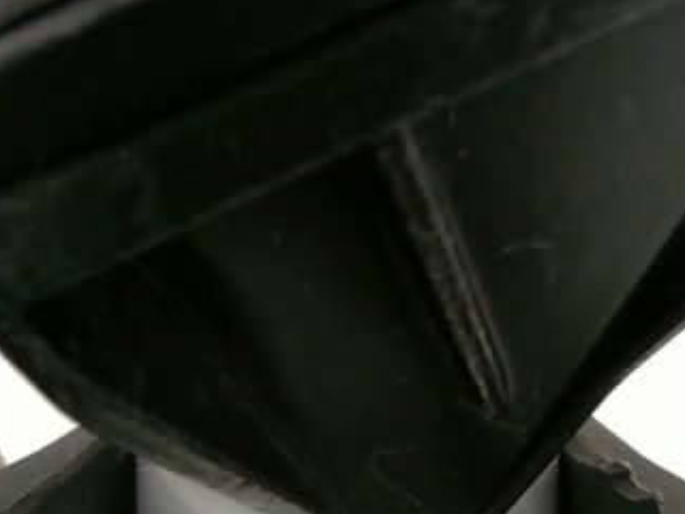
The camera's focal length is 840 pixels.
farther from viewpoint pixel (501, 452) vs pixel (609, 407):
Pixel (609, 407).
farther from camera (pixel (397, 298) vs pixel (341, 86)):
Pixel (397, 298).
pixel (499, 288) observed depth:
0.06 m.
